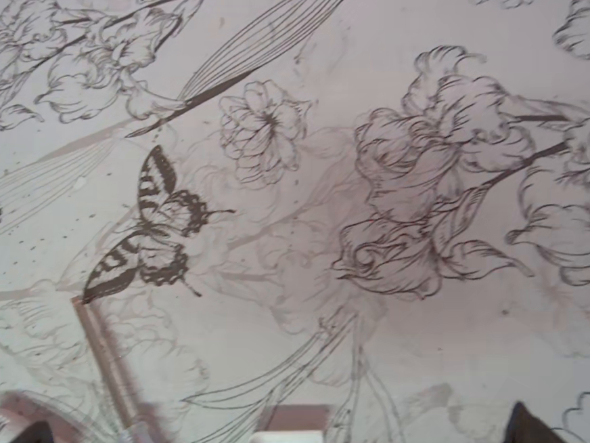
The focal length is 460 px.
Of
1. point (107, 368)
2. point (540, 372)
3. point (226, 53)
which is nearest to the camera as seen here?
point (540, 372)

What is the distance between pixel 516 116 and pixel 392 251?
0.321 feet

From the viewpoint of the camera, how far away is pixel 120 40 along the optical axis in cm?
29.9

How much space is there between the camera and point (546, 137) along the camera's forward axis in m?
0.243

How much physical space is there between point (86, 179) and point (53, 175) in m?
0.023

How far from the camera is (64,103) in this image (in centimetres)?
28.9

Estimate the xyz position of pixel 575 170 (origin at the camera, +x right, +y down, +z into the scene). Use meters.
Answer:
(0.142, -0.025, 0.236)

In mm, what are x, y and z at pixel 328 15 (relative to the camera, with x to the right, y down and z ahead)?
(21, -123, 284)

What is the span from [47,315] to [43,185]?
0.075 metres

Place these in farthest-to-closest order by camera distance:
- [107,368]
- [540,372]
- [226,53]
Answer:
1. [226,53]
2. [107,368]
3. [540,372]

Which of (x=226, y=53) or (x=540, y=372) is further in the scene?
(x=226, y=53)

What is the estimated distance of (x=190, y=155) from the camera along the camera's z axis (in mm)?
266

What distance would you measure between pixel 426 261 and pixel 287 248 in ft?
0.231

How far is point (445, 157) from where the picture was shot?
24.6 cm

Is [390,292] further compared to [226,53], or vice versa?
[226,53]

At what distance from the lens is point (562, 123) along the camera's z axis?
24.4 cm

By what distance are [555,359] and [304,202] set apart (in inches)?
5.29

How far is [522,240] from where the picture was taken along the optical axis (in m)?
0.230

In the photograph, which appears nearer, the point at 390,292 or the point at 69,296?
the point at 390,292

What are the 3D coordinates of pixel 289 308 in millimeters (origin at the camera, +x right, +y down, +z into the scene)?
(-3, 40, 234)

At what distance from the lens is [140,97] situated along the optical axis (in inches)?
11.14

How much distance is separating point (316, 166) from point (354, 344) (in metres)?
0.090

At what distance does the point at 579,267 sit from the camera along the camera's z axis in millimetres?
223
